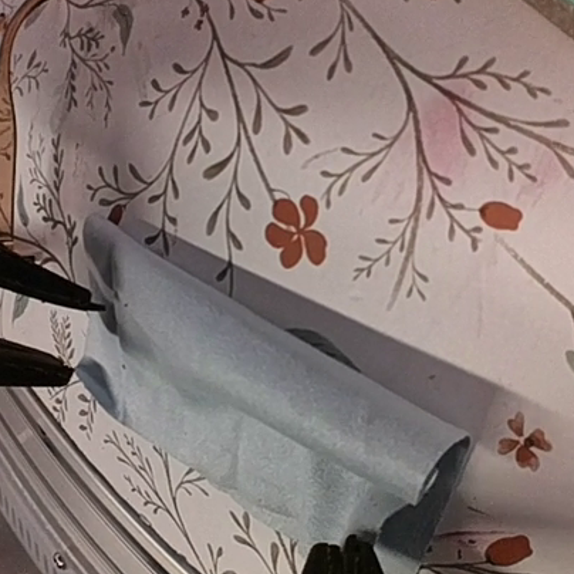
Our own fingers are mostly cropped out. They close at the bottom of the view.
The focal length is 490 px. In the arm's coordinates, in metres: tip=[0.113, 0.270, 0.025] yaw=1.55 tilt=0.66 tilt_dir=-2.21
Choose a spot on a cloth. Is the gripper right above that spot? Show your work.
Cloth: pixel (328, 458)
Where the gripper would land: (370, 537)
Offset right in the image ≈ -0.003 m
Offset up in the image ≈ 0.023 m
Image right, in the arm's axes = (cos(yaw), sin(yaw)) = (cos(1.55), sin(1.55)) = (0.021, 1.000)
Image up, in the arm's axes = (-sin(yaw), cos(yaw)) = (-1.000, 0.021)
Move = offset right × image right + offset up × image up = -0.003 × (0.021, 1.000) + 0.023 × (-1.000, 0.021) = (-0.023, -0.003) m
Goal = tip + move = (0.113, 0.270) + (-0.023, -0.003) = (0.090, 0.267) m
Length of the move = √((-0.023)² + (-0.003)²) = 0.023 m
Lined up (within 0.02 m)? 0.023 ≥ 0.02, so no
